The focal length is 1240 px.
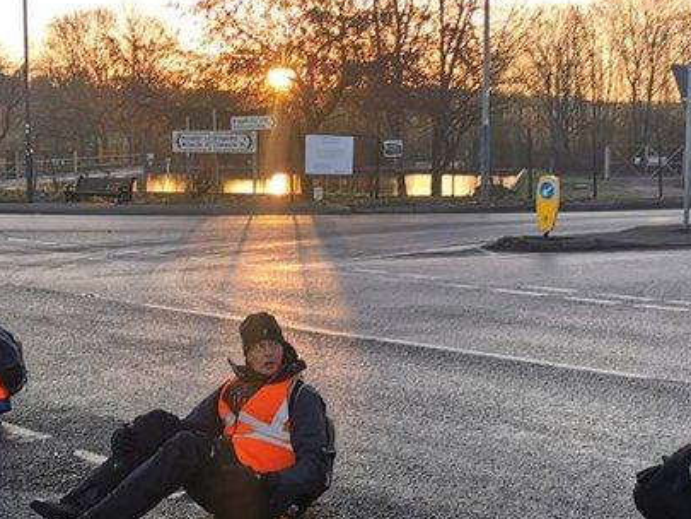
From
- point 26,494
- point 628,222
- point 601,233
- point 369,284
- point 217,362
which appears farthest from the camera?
point 628,222

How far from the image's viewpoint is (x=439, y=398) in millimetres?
8435

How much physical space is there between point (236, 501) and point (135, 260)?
1327cm

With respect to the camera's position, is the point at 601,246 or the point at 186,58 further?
the point at 186,58

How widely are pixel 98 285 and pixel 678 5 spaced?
71.2m

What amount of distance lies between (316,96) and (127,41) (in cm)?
3093

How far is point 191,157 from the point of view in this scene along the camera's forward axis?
143 feet

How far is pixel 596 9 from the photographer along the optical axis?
266 feet

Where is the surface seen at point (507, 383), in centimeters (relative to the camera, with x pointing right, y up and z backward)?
(114, -88, -901)

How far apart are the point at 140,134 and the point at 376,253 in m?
44.1

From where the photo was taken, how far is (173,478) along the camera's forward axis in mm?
4954

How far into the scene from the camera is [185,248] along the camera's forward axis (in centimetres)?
2046

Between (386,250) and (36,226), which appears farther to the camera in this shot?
(36,226)

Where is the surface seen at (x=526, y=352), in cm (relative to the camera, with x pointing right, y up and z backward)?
(145, -76, -1031)

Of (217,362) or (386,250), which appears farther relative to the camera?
(386,250)

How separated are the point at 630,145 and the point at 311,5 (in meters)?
38.8

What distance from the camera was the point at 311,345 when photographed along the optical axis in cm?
1057

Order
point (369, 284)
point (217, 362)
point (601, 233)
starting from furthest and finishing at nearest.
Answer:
point (601, 233) > point (369, 284) > point (217, 362)

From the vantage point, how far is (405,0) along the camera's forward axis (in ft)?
141

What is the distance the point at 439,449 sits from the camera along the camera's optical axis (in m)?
7.00

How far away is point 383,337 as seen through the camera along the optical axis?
11063 millimetres

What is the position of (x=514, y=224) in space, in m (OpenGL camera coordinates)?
(3.63, 0.76, -27.59)

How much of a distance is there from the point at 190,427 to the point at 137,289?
9.28 meters
